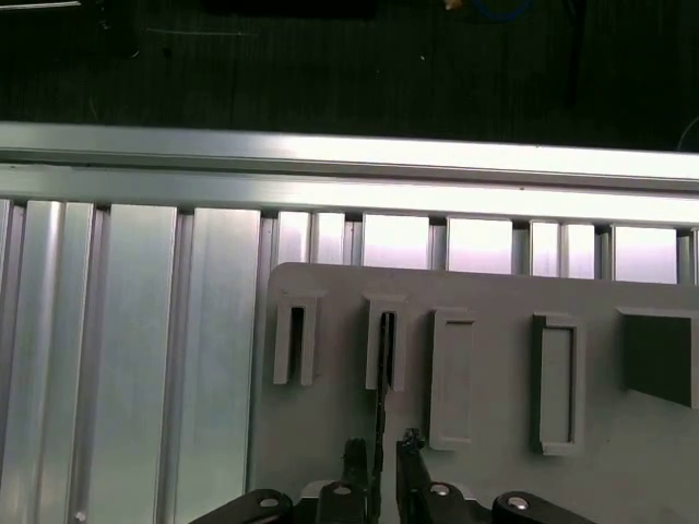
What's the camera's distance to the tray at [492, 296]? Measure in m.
0.195

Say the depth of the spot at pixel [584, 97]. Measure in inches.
41.2

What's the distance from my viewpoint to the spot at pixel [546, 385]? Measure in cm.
18.5

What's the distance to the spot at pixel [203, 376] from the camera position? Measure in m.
0.197

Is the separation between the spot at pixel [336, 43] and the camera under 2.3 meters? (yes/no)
Yes.

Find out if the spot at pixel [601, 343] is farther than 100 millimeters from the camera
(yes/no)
Yes.

